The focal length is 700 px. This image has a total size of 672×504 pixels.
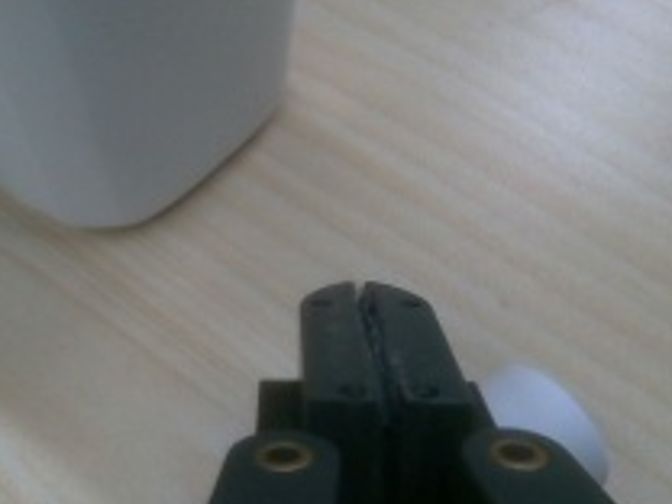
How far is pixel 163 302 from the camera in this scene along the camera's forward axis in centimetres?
13.9

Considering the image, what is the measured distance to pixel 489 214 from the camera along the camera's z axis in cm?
16.0

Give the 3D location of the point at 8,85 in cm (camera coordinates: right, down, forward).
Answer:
(-5.1, -2.6, 10.8)

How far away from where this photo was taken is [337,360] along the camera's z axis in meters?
0.085

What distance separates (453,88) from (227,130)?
0.063m

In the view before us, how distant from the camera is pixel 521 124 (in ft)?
0.575

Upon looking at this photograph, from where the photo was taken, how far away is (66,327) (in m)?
0.133

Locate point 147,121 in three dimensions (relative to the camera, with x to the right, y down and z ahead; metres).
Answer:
(-0.033, -0.023, 0.122)

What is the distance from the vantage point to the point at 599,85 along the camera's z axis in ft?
0.610

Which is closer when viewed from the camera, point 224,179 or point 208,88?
point 208,88

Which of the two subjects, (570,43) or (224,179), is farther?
(570,43)

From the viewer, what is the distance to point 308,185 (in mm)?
158

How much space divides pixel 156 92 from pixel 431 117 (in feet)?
0.250

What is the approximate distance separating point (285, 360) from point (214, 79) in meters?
0.055

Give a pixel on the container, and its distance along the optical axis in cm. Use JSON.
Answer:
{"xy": [59, 37], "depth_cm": 10.0}

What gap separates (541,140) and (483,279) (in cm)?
4.4

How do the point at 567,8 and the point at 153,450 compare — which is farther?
the point at 567,8

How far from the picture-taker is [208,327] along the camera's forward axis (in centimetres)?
13.7
